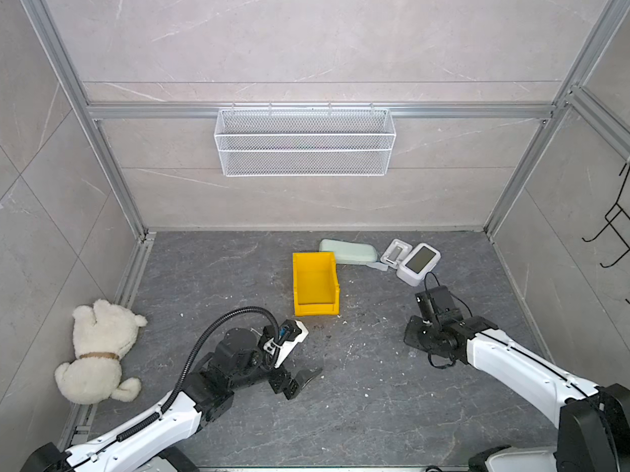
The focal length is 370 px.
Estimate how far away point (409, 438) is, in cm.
82.1
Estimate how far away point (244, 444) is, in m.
0.814
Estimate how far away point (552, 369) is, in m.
0.506
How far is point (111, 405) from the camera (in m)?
0.871
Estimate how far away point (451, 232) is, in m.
1.235
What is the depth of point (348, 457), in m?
0.798
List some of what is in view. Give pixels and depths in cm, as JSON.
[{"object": "white teddy bear", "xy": [104, 331], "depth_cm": 88.6}, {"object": "small white open box", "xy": [393, 256], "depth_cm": 114.4}, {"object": "yellow plastic bin", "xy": [315, 280], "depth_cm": 113.7}, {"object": "white wire mesh basket", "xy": [247, 149], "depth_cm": 102.3}]
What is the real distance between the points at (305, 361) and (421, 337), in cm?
30.5
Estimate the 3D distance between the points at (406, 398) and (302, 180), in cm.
67.7
